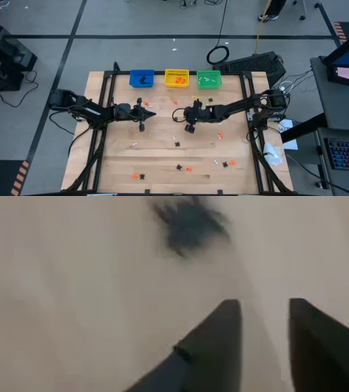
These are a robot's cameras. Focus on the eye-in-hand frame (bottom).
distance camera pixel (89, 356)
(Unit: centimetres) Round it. 17
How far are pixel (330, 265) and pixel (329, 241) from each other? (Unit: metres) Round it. 0.01
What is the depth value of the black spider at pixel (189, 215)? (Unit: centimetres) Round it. 17
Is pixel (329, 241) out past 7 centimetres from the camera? Yes.
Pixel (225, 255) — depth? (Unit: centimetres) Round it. 17
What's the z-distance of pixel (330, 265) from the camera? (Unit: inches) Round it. 7
